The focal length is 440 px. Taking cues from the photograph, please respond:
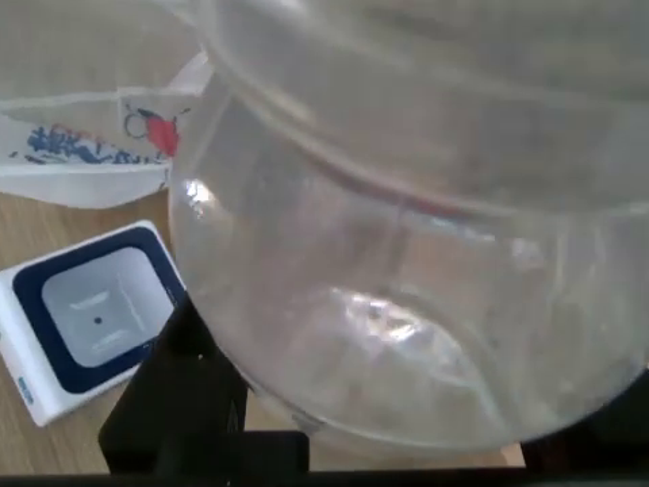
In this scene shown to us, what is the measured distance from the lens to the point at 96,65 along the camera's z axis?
414mm

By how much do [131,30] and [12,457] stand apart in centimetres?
38.8

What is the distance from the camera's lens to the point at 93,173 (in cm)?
29.8

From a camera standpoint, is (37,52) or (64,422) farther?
(37,52)

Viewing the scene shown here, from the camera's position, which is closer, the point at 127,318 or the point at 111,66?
the point at 127,318

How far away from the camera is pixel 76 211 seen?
0.371 metres

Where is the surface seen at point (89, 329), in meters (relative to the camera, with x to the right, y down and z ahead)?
(-0.153, 0.056, 0.287)

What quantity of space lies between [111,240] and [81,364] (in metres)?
0.089

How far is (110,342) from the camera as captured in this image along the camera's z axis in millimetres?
288

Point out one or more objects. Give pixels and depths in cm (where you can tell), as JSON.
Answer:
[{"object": "white barcode scanner", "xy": [91, 332], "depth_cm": 28.7}, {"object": "clear bottle", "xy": [436, 271]}]

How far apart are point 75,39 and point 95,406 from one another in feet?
1.084

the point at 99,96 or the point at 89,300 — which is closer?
the point at 89,300

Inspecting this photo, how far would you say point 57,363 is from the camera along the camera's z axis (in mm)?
274

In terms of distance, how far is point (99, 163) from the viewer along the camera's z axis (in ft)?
1.223

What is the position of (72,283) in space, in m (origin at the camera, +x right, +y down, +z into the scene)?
(-0.170, 0.027, 0.297)

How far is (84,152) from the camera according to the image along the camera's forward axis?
372mm

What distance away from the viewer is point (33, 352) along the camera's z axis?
0.893 feet
